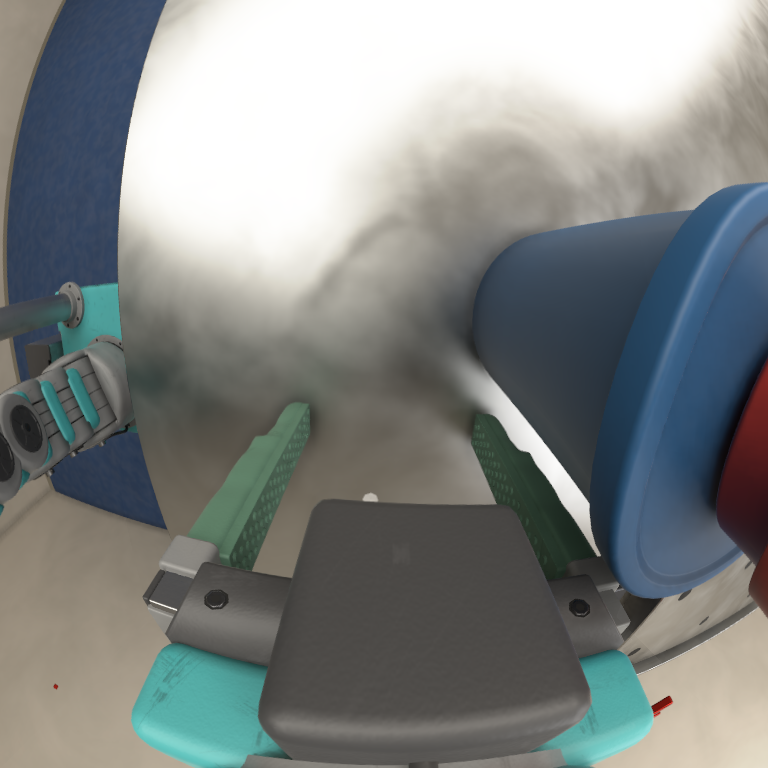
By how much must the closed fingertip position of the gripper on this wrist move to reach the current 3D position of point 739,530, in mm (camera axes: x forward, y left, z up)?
(-136, -56, -5)

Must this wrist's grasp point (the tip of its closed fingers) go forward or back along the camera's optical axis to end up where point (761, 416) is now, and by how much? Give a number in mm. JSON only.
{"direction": "back", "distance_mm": 138}

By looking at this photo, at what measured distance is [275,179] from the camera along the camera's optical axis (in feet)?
0.427

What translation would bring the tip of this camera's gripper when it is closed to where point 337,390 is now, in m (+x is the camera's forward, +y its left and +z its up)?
(-0.005, 0.026, 0.017)

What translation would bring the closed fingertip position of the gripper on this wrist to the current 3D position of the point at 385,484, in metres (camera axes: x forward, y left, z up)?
(0.012, 0.003, -0.034)

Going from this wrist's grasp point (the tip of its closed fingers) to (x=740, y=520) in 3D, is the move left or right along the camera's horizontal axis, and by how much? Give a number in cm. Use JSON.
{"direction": "right", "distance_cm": 5.5}

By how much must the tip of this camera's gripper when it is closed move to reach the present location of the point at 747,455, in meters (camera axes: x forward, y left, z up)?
(-0.137, -0.052, 0.009)

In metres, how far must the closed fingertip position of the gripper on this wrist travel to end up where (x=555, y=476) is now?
0.102

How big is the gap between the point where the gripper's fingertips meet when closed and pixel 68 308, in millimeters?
648

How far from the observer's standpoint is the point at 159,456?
0.179 m

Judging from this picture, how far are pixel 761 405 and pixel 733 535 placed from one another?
25mm

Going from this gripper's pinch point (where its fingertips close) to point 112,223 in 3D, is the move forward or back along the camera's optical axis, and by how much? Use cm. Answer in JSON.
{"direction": "forward", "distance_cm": 66.2}

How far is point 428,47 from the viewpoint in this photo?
10.6 cm

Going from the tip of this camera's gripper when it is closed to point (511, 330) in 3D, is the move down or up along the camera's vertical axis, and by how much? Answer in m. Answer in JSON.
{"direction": "up", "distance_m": 0.036}

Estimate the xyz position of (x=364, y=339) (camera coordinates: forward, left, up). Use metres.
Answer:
(0.154, 0.009, 0.020)

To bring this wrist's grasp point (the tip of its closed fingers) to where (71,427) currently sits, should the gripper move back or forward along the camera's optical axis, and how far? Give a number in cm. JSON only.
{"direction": "forward", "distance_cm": 16.7}

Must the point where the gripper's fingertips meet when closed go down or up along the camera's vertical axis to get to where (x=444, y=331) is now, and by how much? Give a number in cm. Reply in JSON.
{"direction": "up", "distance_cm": 4.4}

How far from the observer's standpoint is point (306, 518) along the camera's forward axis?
0.621 ft
